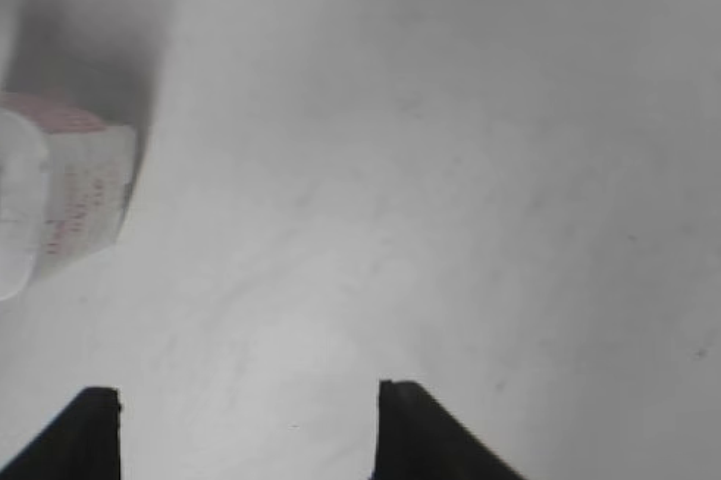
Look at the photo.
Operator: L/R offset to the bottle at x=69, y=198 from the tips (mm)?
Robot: left 57
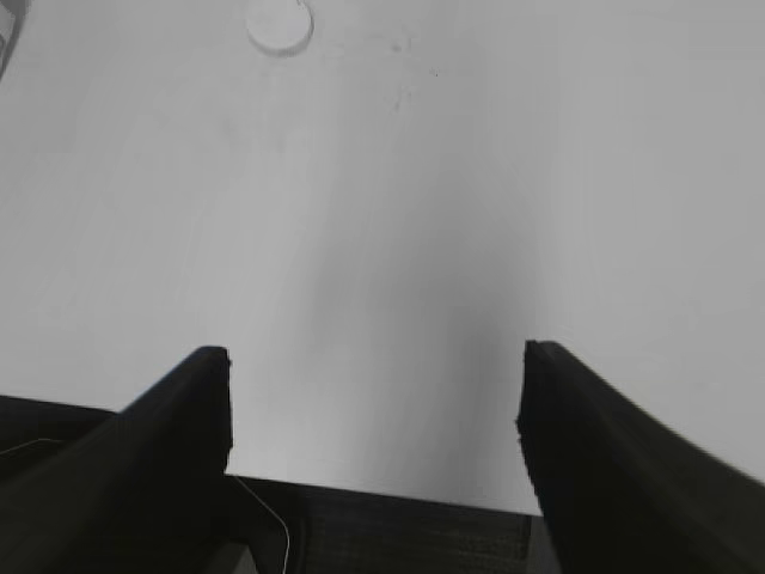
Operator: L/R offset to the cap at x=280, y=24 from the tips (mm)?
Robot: left 54
